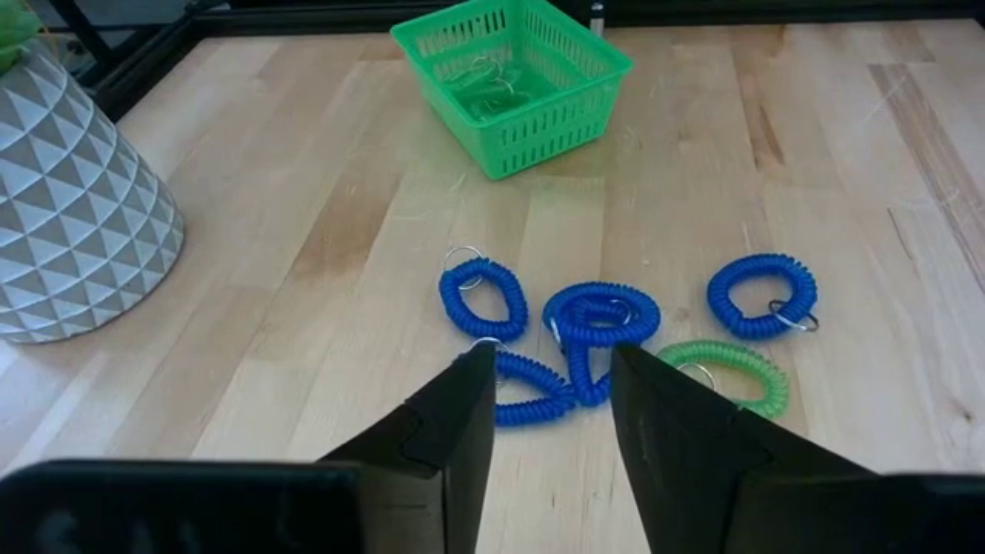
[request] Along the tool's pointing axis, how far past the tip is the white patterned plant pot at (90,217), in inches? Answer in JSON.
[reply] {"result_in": 6.4}
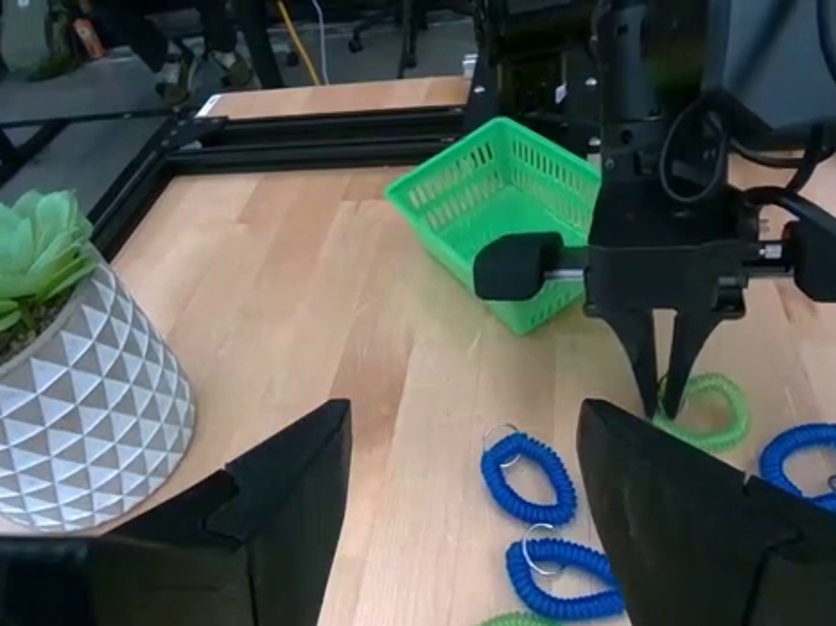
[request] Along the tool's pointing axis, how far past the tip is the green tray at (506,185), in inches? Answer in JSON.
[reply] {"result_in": 15.4}
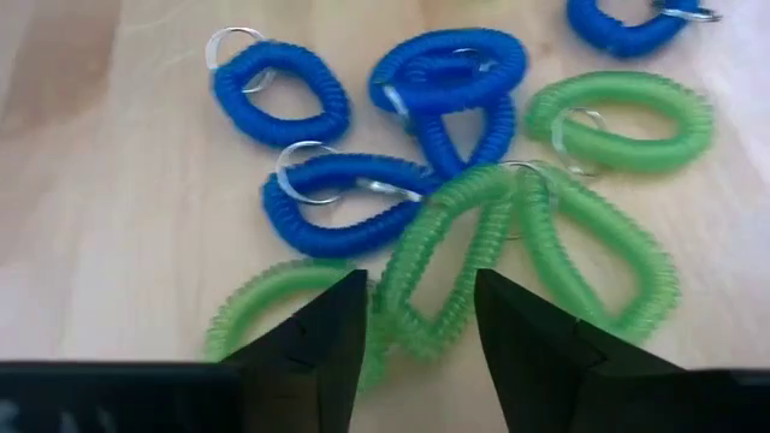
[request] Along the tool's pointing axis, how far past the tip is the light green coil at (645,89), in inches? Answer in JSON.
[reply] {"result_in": 1.8}
